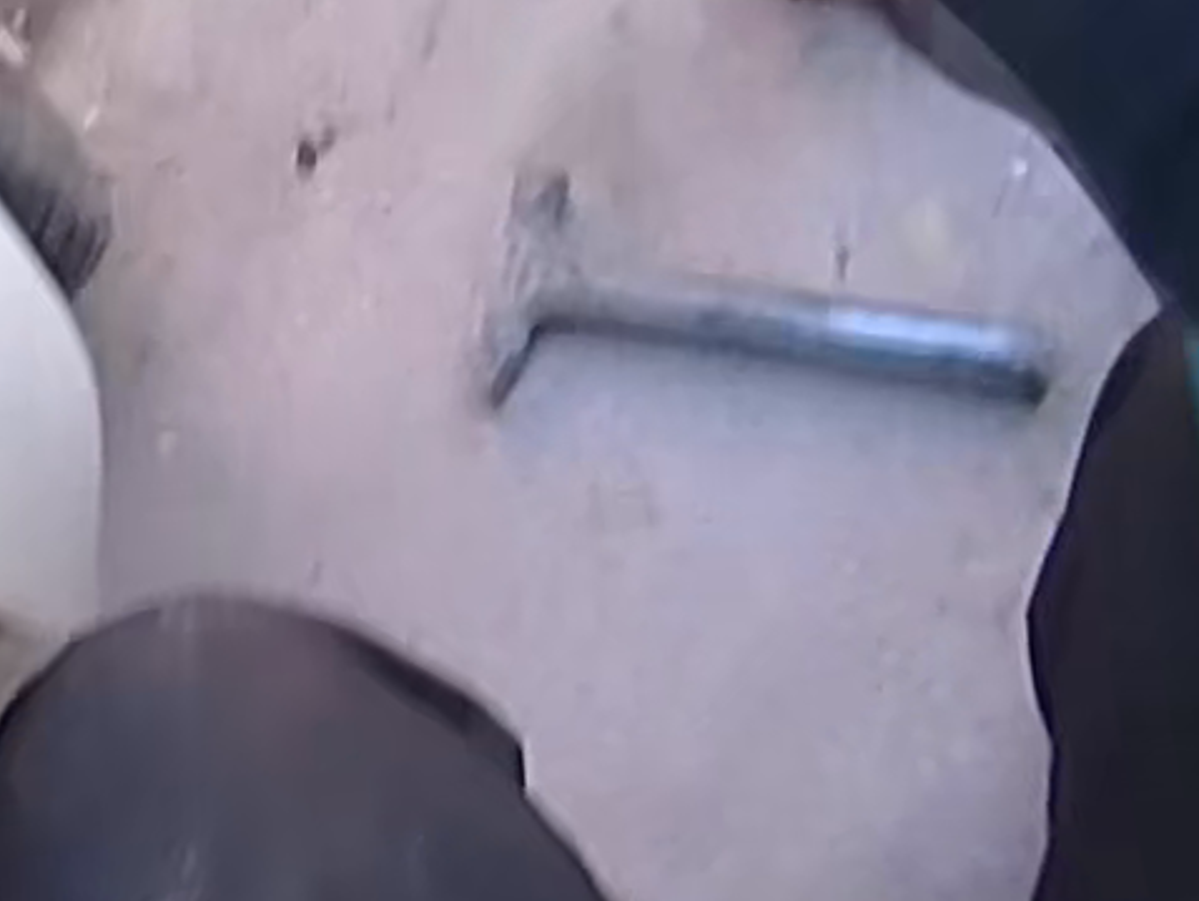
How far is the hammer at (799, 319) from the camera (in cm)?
91.9
